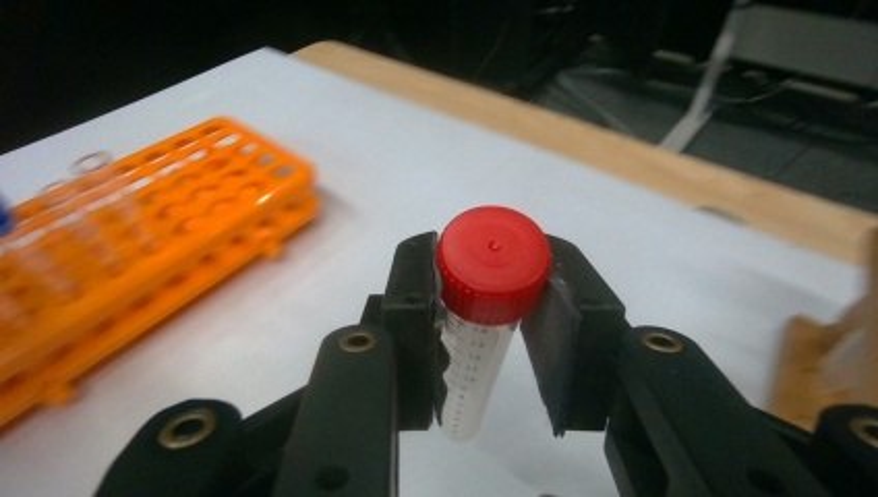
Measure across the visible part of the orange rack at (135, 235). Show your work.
Physical size ≈ 9.1 cm
Opposite edges: (74, 180), (168, 314)
Size in the image = √((168 - 74)² + (314 - 180)²) = 164 px
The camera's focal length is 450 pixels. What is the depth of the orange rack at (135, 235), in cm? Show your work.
Distance from the camera = focal length × physical size / size in the image = 450 × 9.1 / 164 = 25.0 cm
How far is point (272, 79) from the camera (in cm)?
51.2
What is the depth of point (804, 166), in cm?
138.1
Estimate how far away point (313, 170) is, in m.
0.308
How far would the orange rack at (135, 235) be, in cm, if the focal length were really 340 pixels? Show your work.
Distance from the camera = focal length × physical size / size in the image = 340 × 9.1 / 164 = 18.9 cm
